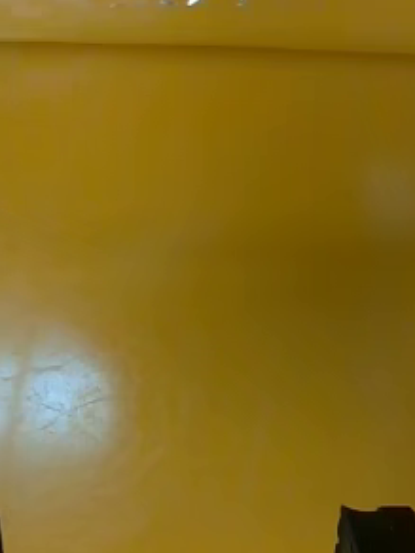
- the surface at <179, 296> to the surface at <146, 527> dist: 10.2 cm
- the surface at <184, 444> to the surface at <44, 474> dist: 5.3 cm
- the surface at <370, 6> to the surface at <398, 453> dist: 18.9 cm
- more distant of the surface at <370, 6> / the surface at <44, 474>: the surface at <44, 474>
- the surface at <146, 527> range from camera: 29.8 cm
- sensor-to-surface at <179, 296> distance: 24.9 cm
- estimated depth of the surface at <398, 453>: 28.8 cm
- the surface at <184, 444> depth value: 27.9 cm
